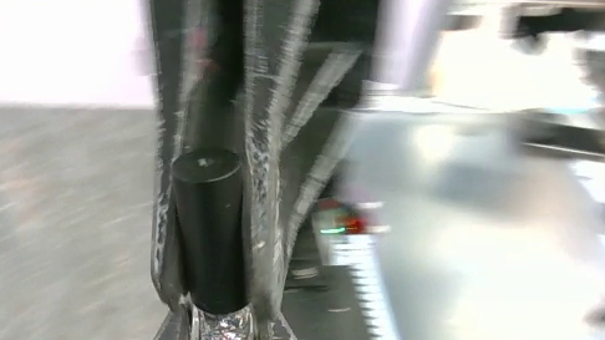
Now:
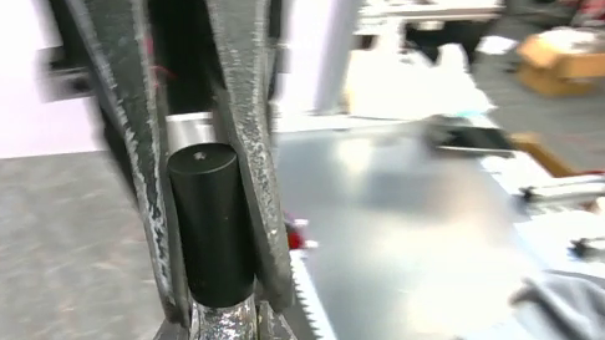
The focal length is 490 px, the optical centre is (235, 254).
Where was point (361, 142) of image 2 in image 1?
[443, 129]
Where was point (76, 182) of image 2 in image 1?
[145, 138]
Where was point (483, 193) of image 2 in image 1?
[571, 199]
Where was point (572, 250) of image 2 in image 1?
out of view
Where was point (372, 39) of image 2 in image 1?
[468, 20]
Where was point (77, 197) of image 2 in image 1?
[144, 153]
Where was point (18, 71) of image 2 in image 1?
[100, 19]
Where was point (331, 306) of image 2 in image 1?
[391, 297]
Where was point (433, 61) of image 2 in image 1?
[533, 48]
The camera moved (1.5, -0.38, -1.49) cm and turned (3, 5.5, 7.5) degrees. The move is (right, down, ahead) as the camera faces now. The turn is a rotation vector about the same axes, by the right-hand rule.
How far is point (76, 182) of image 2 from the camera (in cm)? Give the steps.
Match in image 1: (145, 138)
Lens distortion: small
Corrected for the turn = (145, 138) rotated by (-3, -5.5, -7.5) degrees = (84, 178)
Disparity in x = 84 - 76 = 8 px, too small to triangulate
Depth by eye ≈ 70.2 cm
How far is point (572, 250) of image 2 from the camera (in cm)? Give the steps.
Match in image 1: out of view, so can't triangulate
Depth by eye ≈ 66.6 cm
